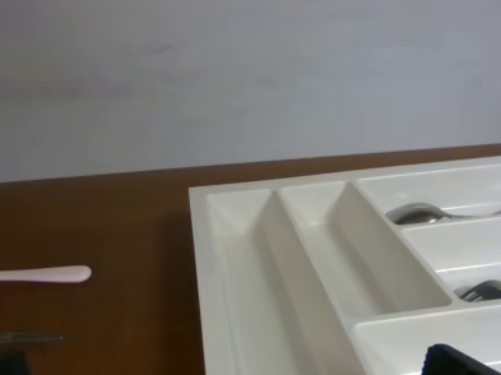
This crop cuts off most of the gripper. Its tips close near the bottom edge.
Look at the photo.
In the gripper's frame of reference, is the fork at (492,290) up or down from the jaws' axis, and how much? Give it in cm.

The TCP, moving up or down in the gripper's frame to center on the fork at (492,290), needs to go 12.8cm down.

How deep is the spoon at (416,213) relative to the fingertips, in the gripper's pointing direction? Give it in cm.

Measured along the approach axis, the fingertips are short of the spoon at (416,213) by 33.6cm.

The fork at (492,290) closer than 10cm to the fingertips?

no

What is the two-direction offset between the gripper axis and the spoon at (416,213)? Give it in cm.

The in-plane displacement from the gripper axis to the spoon at (416,213) amounts to 20.3cm right and 11.6cm down.

